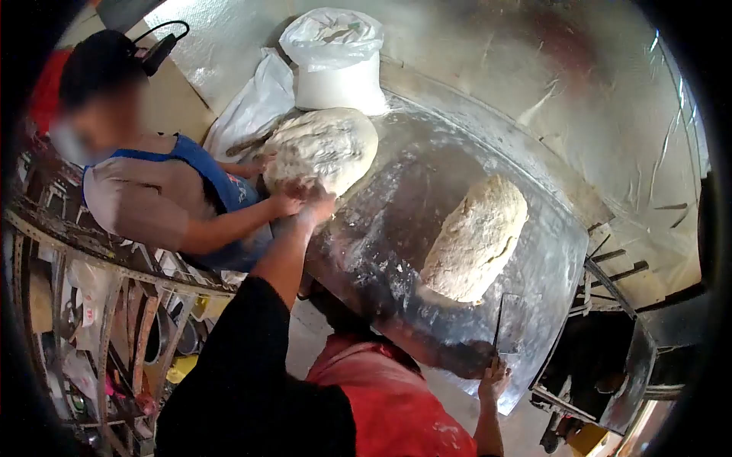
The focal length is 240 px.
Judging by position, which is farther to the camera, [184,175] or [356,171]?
[356,171]

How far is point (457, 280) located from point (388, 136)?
1.879 feet

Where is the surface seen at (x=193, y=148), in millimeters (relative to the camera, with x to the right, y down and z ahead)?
(-418, -209, 452)

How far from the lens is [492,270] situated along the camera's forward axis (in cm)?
53.4

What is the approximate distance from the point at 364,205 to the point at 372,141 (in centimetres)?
22.7

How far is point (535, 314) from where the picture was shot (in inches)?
22.03

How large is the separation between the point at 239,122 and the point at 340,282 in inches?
27.77

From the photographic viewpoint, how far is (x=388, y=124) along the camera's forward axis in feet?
2.749

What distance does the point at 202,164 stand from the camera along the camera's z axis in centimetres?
44.3

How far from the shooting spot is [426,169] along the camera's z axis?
2.449 ft

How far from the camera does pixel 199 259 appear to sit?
1.710 feet

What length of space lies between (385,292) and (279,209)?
36.4cm

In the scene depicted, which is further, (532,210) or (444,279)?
(532,210)

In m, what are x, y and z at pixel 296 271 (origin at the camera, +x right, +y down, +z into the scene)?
(-0.108, 0.068, 0.386)

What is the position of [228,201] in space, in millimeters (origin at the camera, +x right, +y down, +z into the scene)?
(-322, -74, 505)

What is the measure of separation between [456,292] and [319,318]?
0.953 m

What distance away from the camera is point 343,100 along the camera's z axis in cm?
79.5

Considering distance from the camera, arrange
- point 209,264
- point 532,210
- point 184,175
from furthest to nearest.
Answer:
point 532,210 > point 209,264 > point 184,175

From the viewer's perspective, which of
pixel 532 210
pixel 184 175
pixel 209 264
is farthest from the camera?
pixel 532 210

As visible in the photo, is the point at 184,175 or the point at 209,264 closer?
the point at 184,175

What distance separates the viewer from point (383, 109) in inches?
33.32

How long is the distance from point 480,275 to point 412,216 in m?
0.276

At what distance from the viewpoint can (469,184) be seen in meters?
0.730
